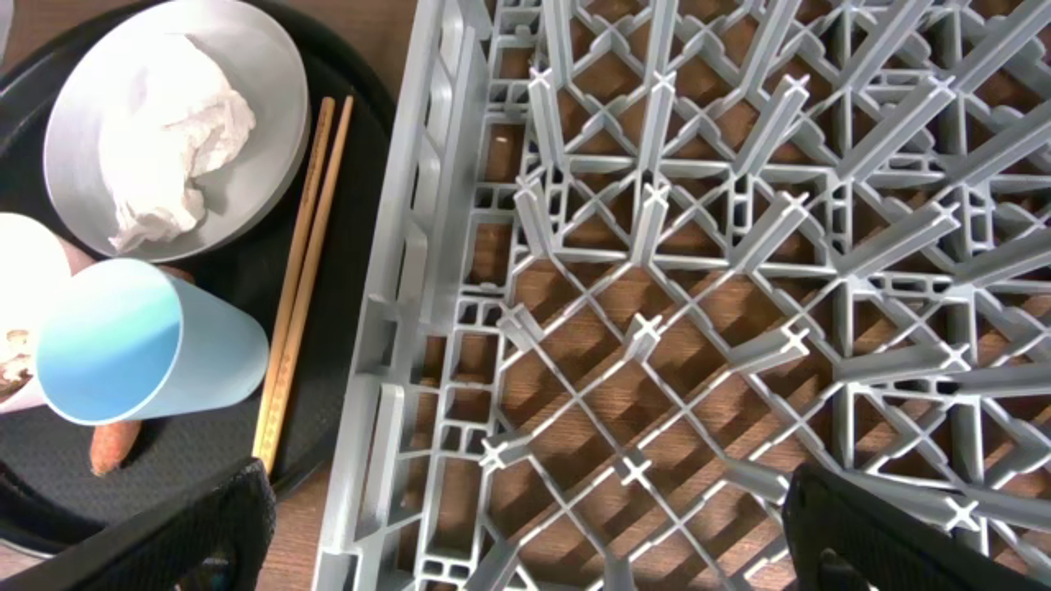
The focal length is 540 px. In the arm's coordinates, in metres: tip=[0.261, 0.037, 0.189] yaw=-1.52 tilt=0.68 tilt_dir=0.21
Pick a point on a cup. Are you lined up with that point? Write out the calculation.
Cup: pixel (142, 355)
Spot straight below the gripper: (570, 448)
Offset right in the image ≈ -0.239 m
Offset up in the image ≈ 0.048 m
Image right, in the arm's axes = (cos(yaw), sin(yaw)) = (cos(-1.52), sin(-1.52)) = (0.051, -0.999)
Image up, in the arm's axes = (-sin(yaw), cos(yaw)) = (0.999, 0.051)
Move = offset right × image right + offset up × image up = -0.239 × (0.051, -0.999) + 0.048 × (0.999, 0.051) = (0.036, 0.241) m
Target = tip + move = (0.261, 0.037) + (0.036, 0.241) = (0.297, 0.278) m
Length of the move = √(0.036² + 0.241²) = 0.244 m
Lined up (within 0.02 m)? 0.244 ≥ 0.02, so no
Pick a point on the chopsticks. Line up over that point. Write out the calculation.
Chopsticks: pixel (304, 261)
Spot straight below the gripper: (570, 448)
Offset right in the image ≈ -0.164 m
Offset up in the image ≈ 0.109 m
Image right, in the arm's axes = (cos(yaw), sin(yaw)) = (cos(-1.52), sin(-1.52)) = (0.051, -0.999)
Image up, in the arm's axes = (-sin(yaw), cos(yaw)) = (0.999, 0.051)
Move = offset right × image right + offset up × image up = -0.164 × (0.051, -0.999) + 0.109 × (0.999, 0.051) = (0.101, 0.169) m
Target = tip + move = (0.261, 0.037) + (0.101, 0.169) = (0.362, 0.206) m
Length of the move = √(0.101² + 0.169²) = 0.197 m
Lined up already (within 0.02 m)? 0.197 ≥ 0.02, so no
